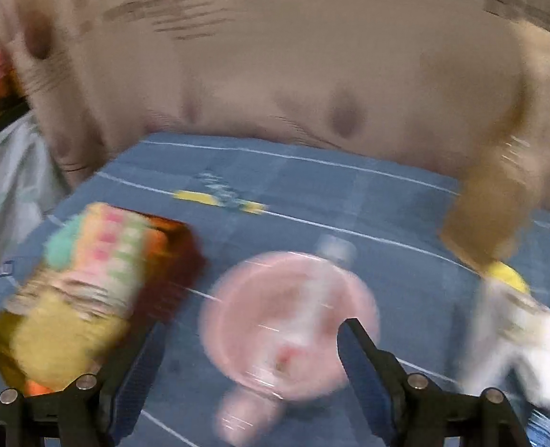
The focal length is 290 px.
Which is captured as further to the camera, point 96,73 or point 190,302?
point 96,73

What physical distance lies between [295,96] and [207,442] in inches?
17.13

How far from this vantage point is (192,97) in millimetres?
486

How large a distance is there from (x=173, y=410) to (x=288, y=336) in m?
0.112

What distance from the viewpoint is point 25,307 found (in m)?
0.187

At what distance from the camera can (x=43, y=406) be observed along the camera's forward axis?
5.1cm

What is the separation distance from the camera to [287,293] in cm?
20.5

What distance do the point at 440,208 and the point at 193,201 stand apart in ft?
1.057

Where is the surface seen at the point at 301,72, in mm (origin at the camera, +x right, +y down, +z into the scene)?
(41, -217, 380)

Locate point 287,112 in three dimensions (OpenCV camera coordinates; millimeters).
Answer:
(21, -174, 437)

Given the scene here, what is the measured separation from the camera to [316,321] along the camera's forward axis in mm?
191

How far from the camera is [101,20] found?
0.395 metres

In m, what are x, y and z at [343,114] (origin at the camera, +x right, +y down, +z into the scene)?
(0.102, -0.160, 0.400)

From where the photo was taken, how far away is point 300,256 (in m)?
0.197

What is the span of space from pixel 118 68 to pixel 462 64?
1.971ft

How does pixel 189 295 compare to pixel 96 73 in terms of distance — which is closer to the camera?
pixel 189 295

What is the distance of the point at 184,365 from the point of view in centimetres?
21.7

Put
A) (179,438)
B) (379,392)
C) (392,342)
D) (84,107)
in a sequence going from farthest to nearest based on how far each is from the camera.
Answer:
(84,107) > (392,342) > (179,438) > (379,392)

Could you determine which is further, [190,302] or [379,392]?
[190,302]

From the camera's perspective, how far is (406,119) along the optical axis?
0.359m

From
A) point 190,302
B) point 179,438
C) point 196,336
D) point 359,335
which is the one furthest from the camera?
point 190,302

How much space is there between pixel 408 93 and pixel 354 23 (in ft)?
0.375

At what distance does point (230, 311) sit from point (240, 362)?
3.6 centimetres
